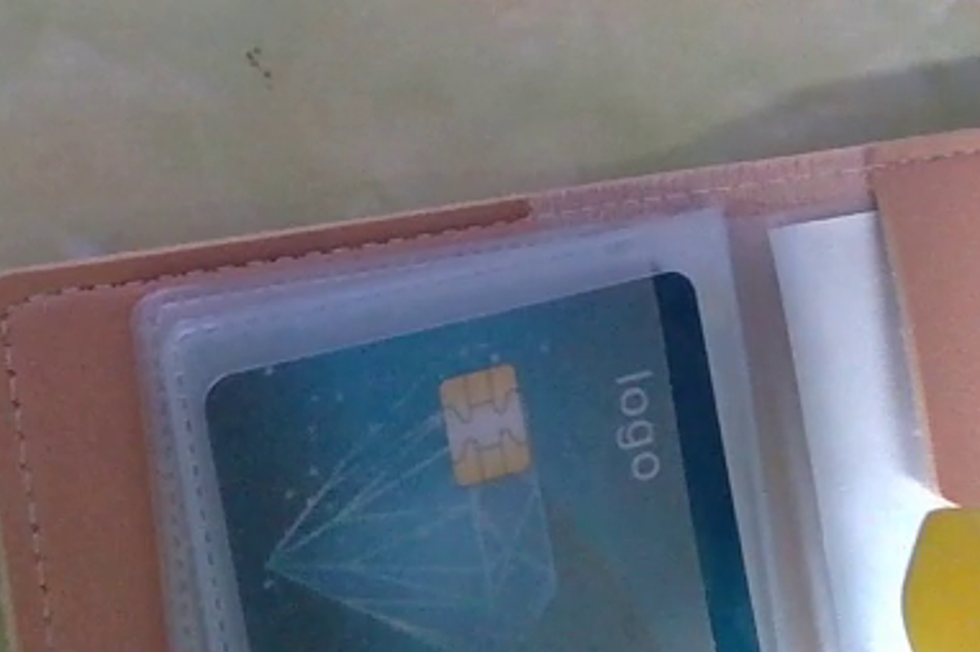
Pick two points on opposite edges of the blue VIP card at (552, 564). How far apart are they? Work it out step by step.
Physical size ≈ 5.3 cm
Opposite edges: (244, 620), (734, 532)
Size in pixels = sqrt((734 - 244)^2 + (620 - 532)^2) = 498 px
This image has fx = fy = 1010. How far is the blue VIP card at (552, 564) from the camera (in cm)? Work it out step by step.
Distance = focal length * physical size / size in pixels = 1010 * 5.3 / 498 = 10.7 cm
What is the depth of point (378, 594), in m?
0.10
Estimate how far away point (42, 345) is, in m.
0.10
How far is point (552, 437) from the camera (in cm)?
10.5
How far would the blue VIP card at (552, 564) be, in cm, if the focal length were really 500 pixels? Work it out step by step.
Distance = focal length * physical size / size in pixels = 500 * 5.3 / 498 = 5.3 cm
